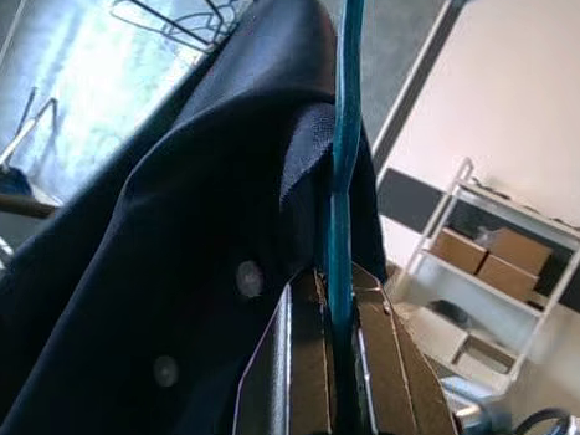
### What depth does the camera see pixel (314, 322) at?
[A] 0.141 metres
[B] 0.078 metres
B

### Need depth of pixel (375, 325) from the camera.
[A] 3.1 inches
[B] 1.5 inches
A

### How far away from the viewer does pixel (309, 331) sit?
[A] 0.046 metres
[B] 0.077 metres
B

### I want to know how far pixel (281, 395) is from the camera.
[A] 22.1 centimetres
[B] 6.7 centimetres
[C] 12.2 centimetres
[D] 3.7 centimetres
B

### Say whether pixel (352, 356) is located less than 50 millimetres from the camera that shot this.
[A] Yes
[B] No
B

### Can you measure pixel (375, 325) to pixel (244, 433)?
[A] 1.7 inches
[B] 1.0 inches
B

